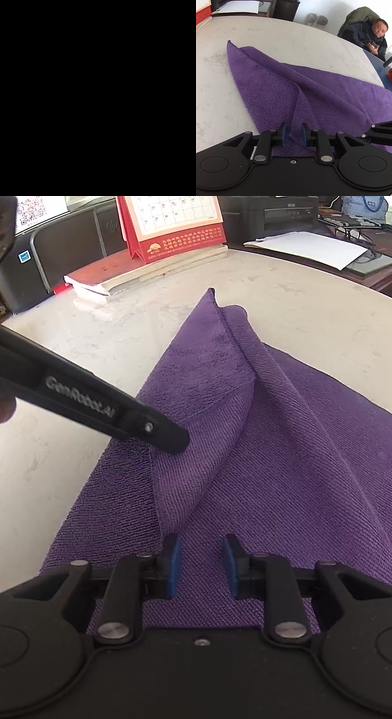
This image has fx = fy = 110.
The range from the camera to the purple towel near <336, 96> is 8.7 inches.
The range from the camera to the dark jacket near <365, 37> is 36.5 inches.
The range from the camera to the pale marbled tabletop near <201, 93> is 6.0 inches.
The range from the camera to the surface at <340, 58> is 13.4 inches.
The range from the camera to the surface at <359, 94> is 10.7 inches.
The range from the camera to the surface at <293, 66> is 9.7 inches.
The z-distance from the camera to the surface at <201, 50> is 7.7 inches.
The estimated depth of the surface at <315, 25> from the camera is 65.2 inches.
